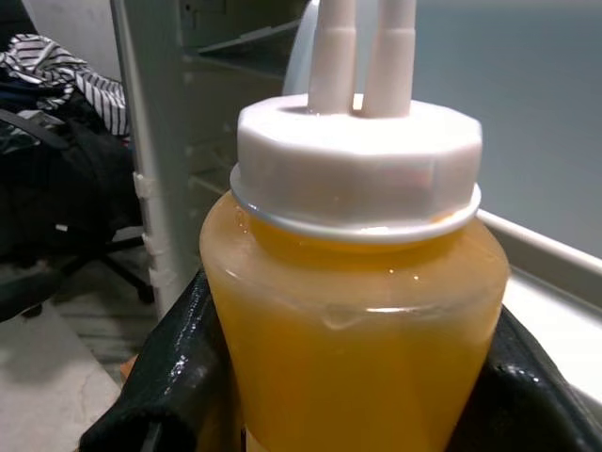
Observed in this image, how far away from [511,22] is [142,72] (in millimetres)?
565

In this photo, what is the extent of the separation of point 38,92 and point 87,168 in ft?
0.972

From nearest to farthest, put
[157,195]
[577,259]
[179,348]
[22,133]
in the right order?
[179,348] < [577,259] < [157,195] < [22,133]

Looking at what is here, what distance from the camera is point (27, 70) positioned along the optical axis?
109.3 cm

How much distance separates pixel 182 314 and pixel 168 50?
63.6 cm

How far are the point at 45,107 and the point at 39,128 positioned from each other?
0.151m

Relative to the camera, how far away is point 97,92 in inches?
46.21

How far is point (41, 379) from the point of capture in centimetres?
103.1

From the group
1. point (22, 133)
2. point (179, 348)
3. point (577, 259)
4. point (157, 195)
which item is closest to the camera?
point (179, 348)

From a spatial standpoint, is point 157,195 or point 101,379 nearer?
point 157,195

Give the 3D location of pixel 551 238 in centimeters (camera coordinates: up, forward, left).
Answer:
(-0.7, 14.9, -10.0)

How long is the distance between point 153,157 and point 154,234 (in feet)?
0.487

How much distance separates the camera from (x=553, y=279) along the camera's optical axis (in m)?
0.147

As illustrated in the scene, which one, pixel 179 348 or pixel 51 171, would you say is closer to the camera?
pixel 179 348

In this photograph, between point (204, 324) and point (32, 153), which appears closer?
point (204, 324)

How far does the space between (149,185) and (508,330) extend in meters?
0.682

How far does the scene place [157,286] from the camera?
765 millimetres

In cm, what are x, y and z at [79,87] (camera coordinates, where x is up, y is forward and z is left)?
(40.9, 114.2, 67.4)

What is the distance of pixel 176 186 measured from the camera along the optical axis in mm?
706

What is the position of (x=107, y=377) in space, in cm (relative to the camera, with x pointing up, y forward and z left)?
(-43.8, 105.5, 54.3)

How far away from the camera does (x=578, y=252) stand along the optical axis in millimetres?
141

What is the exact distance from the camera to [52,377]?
3.410 feet

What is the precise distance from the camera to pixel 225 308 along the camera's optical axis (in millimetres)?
60
